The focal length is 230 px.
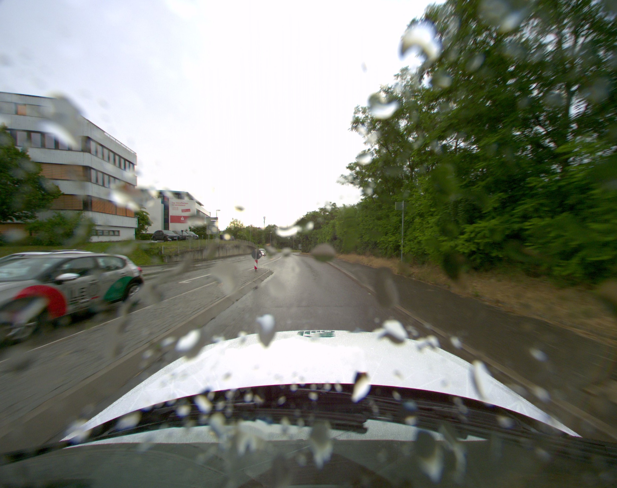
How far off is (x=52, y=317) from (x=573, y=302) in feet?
31.9

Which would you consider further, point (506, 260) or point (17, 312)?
point (506, 260)

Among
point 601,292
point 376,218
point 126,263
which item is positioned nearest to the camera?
point 601,292

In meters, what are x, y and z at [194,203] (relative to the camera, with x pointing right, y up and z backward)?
(-30.15, 9.69, -58.59)

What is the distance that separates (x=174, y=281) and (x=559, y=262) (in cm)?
1291

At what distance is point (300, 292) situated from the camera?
7.53m

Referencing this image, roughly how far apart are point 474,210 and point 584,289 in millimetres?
3971

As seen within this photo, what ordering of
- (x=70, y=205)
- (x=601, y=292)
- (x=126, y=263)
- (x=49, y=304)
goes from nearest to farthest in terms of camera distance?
(x=601, y=292) < (x=49, y=304) < (x=126, y=263) < (x=70, y=205)

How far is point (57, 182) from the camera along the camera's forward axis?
2479 cm

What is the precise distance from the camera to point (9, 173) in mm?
18084

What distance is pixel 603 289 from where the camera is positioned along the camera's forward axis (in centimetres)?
385

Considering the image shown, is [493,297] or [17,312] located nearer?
[17,312]

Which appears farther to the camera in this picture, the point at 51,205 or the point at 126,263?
the point at 51,205

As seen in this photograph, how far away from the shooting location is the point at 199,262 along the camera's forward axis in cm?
3054

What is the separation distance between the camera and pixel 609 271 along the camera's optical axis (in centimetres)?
400

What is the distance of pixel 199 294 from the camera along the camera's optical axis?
6.79 metres

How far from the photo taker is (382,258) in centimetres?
1568

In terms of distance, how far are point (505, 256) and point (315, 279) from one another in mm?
6733

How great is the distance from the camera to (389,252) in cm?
1464

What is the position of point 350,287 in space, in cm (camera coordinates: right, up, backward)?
(133, -159, -824)

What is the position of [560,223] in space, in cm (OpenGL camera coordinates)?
(486, 37, -453)

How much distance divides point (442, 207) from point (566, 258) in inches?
156

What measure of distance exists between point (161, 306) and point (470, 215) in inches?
357
